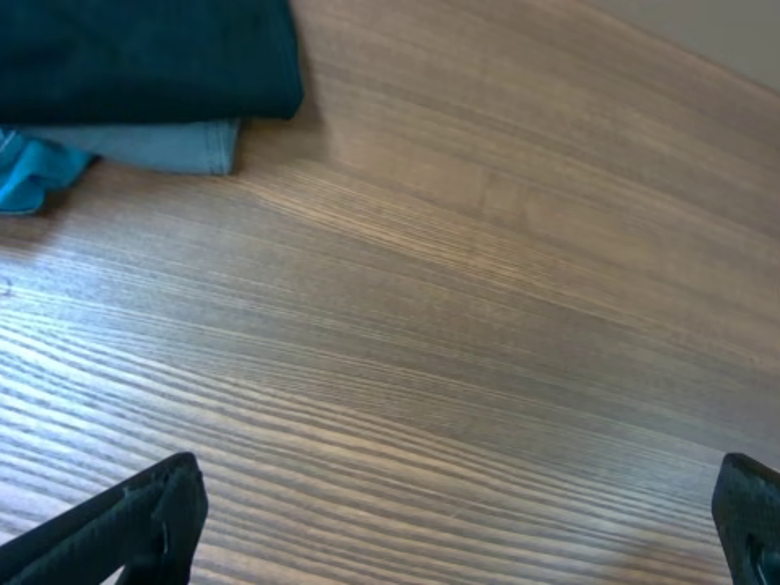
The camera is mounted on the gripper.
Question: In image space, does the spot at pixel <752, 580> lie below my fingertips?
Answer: Yes.

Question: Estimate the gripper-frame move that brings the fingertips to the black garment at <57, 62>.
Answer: Left: 20.3 centimetres, up: 6.1 centimetres, forward: 21.4 centimetres.

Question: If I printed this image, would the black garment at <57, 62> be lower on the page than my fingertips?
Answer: No.

